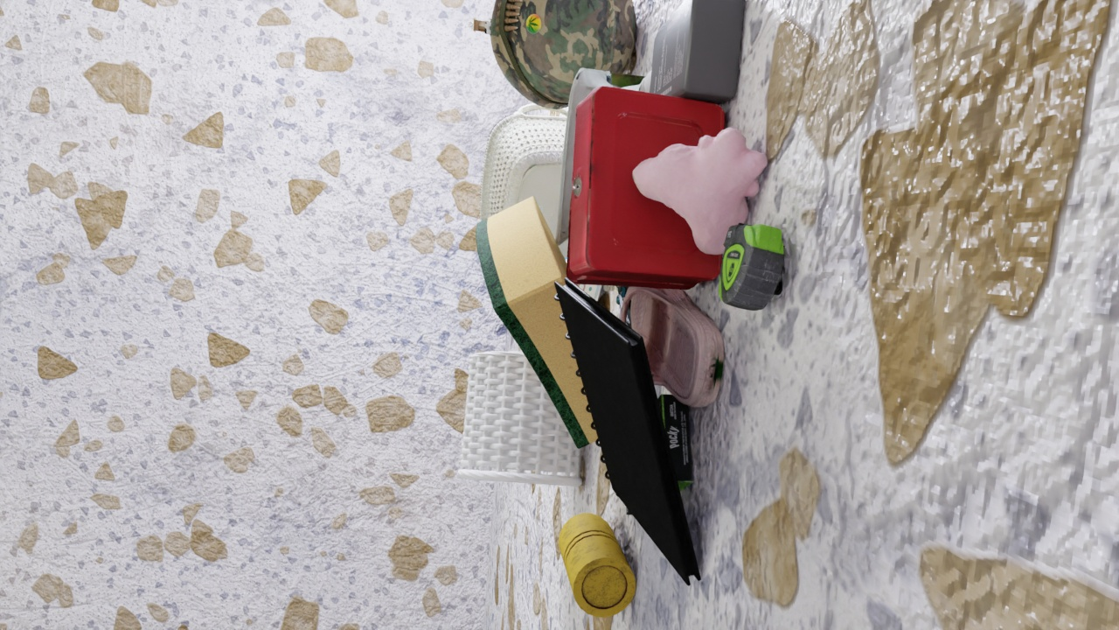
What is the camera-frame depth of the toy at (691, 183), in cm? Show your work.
Opposite edges: (633, 168), (722, 253)
Real size across the view ≈ 9.4 cm
Size in pixels = √((722 - 633)² + (253 - 168)²) = 123 px
Focal length ≈ 800 px
Distance = focal length × real size / size in pixels = 800 × 9.4 / 123 = 61.1 cm
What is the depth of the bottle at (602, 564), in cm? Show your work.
Opposite edges: (570, 517), (617, 613)
Real size across the view ≈ 12.5 cm
Size in pixels = √((617 - 570)² + (613 - 517)²) = 107 px
Distance = focal length × real size / size in pixels = 800 × 12.5 / 107 = 93.5 cm
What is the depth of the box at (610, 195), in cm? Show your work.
Opposite edges: (644, 91), (644, 286)
Real size across the view ≈ 16.7 cm
Size in pixels = 286 - 91 = 195 px
Distance = focal length × real size / size in pixels = 800 × 16.7 / 195 = 68.5 cm
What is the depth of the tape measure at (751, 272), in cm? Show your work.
Opposite edges: (751, 224), (751, 310)
Real size across the view ≈ 5.9 cm
Size in pixels = 310 - 224 = 86 px
Distance = focal length × real size / size in pixels = 800 × 5.9 / 86 = 54.9 cm
